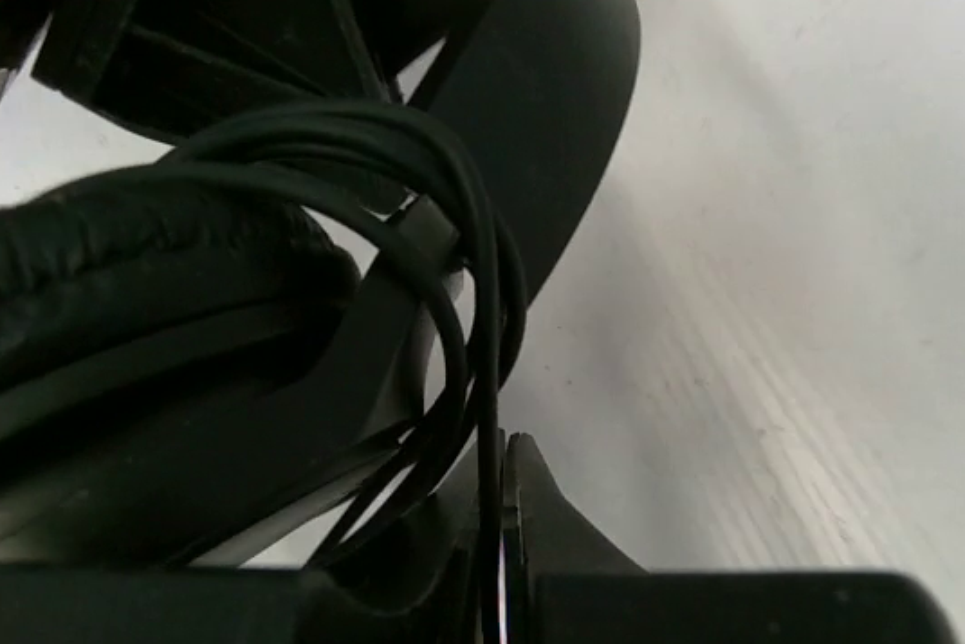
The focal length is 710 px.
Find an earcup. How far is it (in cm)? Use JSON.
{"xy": [64, 276], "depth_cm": 7.3}
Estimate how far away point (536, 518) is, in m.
0.095
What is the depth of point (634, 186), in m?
0.224
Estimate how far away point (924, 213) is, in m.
0.204
